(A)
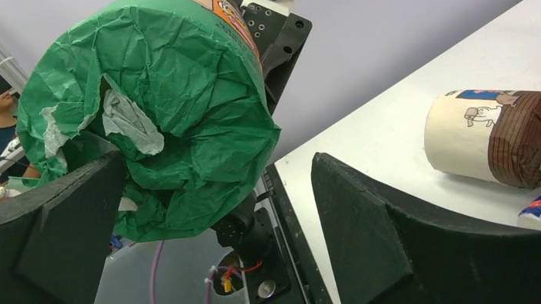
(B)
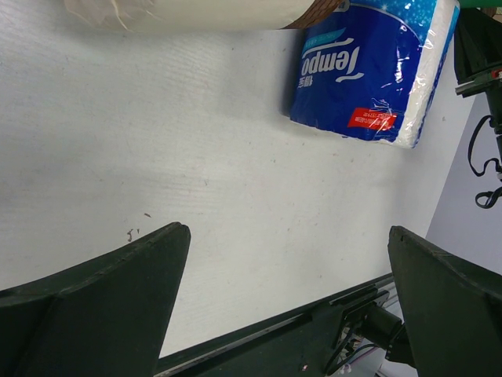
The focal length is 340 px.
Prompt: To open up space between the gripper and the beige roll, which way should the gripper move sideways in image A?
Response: Left.

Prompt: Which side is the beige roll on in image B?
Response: Left.

